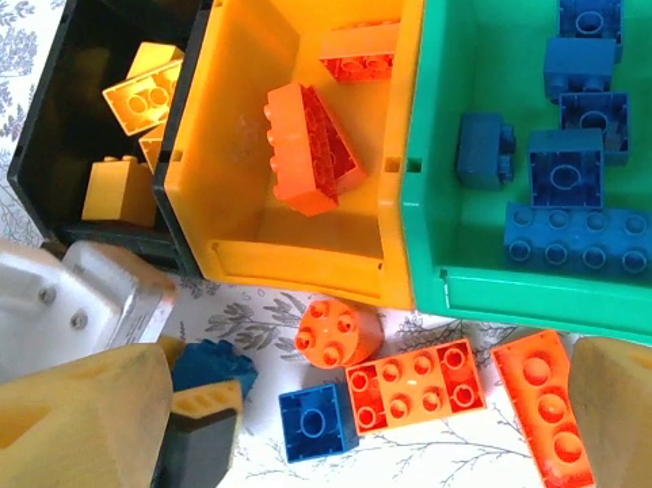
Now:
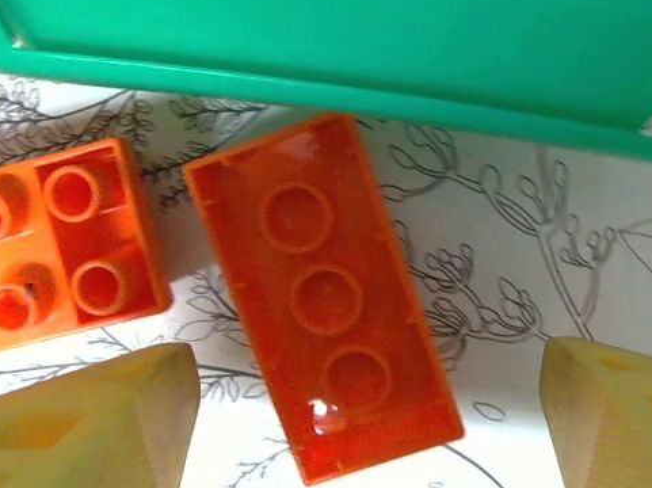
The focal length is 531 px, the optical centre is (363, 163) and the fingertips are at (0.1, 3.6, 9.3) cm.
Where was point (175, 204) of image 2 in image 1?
[484, 365]
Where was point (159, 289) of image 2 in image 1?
[483, 399]
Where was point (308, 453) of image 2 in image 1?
[549, 485]
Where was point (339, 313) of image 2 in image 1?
[556, 415]
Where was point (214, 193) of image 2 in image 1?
[503, 361]
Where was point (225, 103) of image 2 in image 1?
[500, 325]
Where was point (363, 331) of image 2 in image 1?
[568, 425]
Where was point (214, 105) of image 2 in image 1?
[495, 325]
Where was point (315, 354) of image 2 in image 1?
[548, 435]
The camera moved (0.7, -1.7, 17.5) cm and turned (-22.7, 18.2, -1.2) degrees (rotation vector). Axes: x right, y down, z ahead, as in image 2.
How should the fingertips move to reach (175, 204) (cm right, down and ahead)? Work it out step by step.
Match in image 1: (484, 365)
Lens distortion: small
Corrected for the turn = (484, 365) rotated by (22.7, -18.2, 1.2) degrees = (307, 143)
Shift in x = 307 − 175 = 132 px
Pixels from centre = 307 − 363 = -56 px
Depth = (focal length × move right − pixels from centre × move ahead) ÷ shift = (531 × 0.7 − (-56) × 17.5) ÷ 132 = (371.7 − (-980)) ÷ 132 = 1351.7 ÷ 132 = 10.2 cm
Right of the camera = (x − centre x) × depth ÷ focal length = (175 − 363) × 10.2 ÷ 531 = -3.6 cm
Down from the camera = (y − centre y) × depth ÷ focal length = (204 − 163) × 10.2 ÷ 531 = 0.8 cm
From the fingertips = (right, down, depth) − fingertips = (-3.6, 0.8, 10.2) − (0.1, 3.6, 9.3) = (-3.7, -2.8, 0.9) cm
Between the fingers? no
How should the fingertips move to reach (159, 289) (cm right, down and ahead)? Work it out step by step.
Match in image 1: (483, 399)
Lens distortion: small
Corrected for the turn = (483, 399) rotated by (22.7, -18.2, 1.2) degrees = (305, 172)
Shift in x = 305 − 159 = 146 px
Pixels from centre = 305 − 363 = -58 px
Depth = (focal length × move right − pixels from centre × move ahead) ÷ shift = (531 × 0.7 − (-58) × 17.5) ÷ 146 = (371.7 − (-1015)) ÷ 146 = 1386.7 ÷ 146 = 9.5 cm
Right of the camera = (x − centre x) × depth ÷ focal length = (159 − 363) × 9.5 ÷ 531 = -3.6 cm
Down from the camera = (y − centre y) × depth ÷ focal length = (289 − 163) × 9.5 ÷ 531 = 2.3 cm
From the fingertips = (right, down, depth) − fingertips = (-3.6, 2.3, 9.5) − (0.1, 3.6, 9.3) = (-3.7, -1.3, 0.2) cm
Between the fingers? maybe
